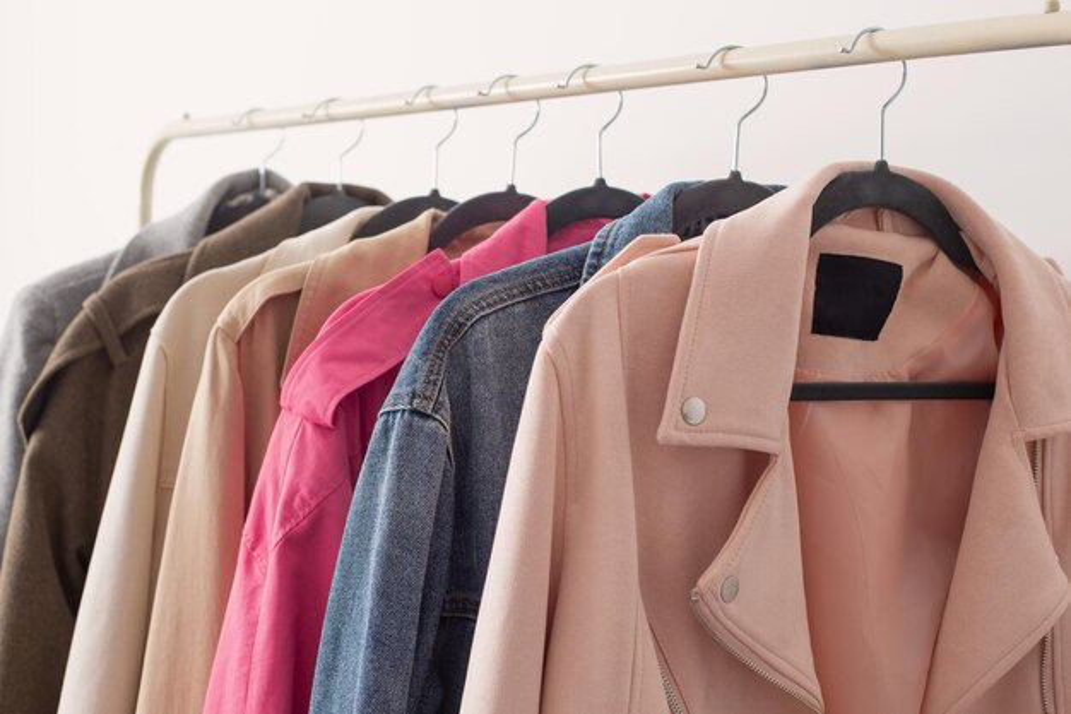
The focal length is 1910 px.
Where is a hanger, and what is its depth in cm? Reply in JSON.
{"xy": [929, 220], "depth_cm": 119.1}
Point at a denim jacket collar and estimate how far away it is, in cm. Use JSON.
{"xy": [633, 228], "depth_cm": 121.5}
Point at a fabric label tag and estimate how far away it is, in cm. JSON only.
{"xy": [854, 295], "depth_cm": 119.3}
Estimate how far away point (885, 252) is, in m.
1.20
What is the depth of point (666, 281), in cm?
114.5
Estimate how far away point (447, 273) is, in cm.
130.6
